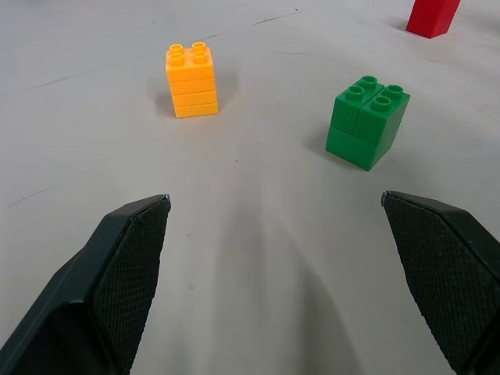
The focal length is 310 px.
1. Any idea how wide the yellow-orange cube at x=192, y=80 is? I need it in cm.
around 3.3 cm
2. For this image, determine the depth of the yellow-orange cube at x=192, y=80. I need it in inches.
around 8.5 in
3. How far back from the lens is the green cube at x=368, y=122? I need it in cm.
around 17.0 cm
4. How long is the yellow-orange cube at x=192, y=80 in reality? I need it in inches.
around 2.0 in
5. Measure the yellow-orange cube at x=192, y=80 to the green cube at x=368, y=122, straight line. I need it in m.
around 0.121 m
